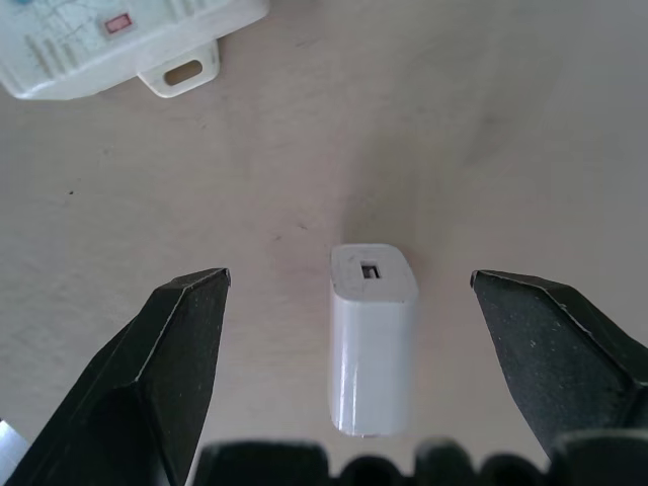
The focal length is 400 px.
Distance of the white charger at pixel <374, 333> from the lens (centimeters)? Depth: 10.4 cm.
Which is the far one, the surface at <226, 253> or the surface at <340, 323>? The surface at <226, 253>, by depth.
Which lies at the greater depth: the surface at <97, 57> or the surface at <98, 146>? the surface at <98, 146>
Could you tell me how far apart the white charger at pixel <374, 333> and the surface at <257, 217> really are (centimeters)? It's about 5.0 cm.
